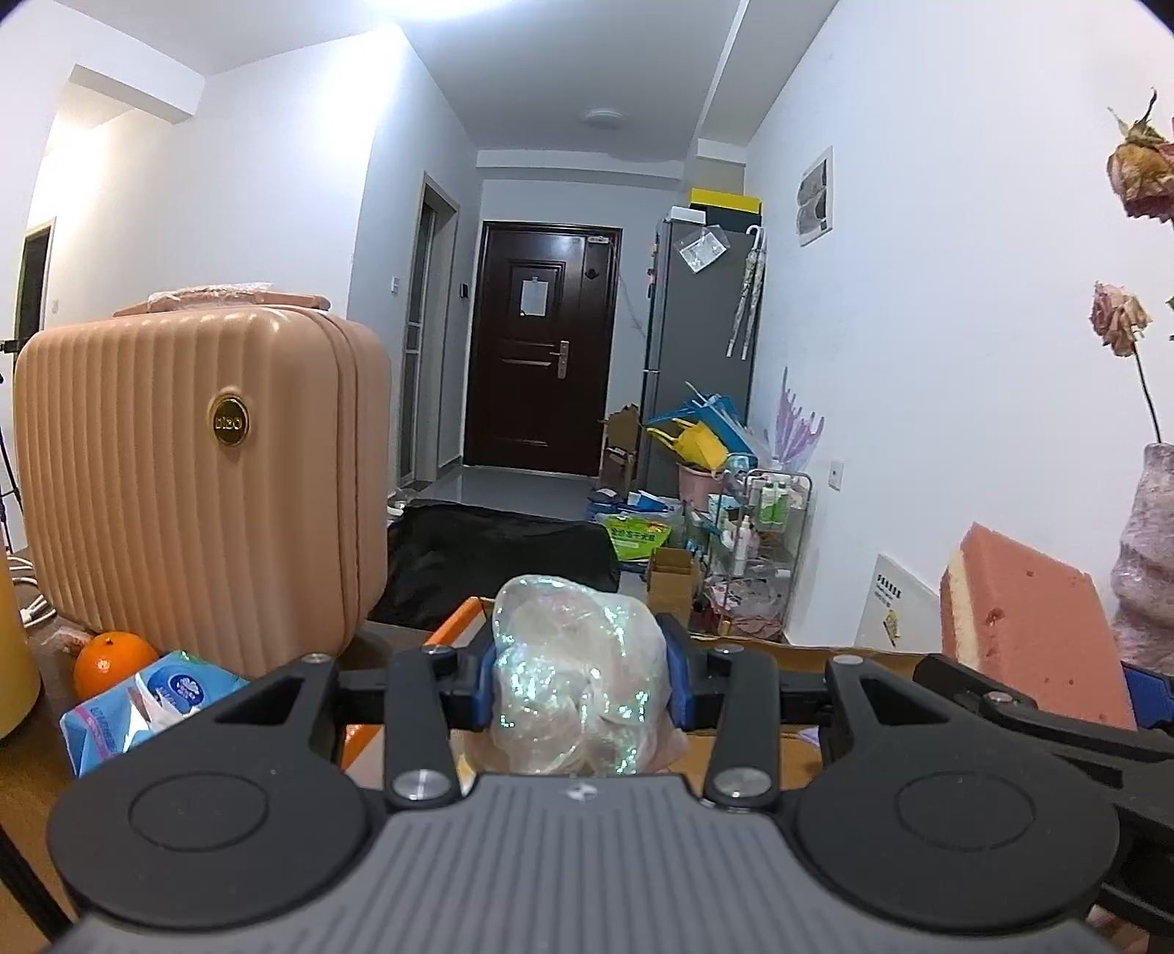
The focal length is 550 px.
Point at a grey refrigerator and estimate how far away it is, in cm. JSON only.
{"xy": [698, 346], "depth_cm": 271.2}
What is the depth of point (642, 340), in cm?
432.3
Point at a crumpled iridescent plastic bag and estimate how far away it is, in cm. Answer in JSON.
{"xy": [580, 676], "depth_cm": 11.1}
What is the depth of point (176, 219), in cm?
216.1
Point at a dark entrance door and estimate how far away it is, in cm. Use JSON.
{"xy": [540, 346], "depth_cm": 439.2}
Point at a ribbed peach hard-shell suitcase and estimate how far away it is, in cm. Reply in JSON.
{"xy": [199, 478], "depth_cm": 24.8}
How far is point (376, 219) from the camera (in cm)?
237.7
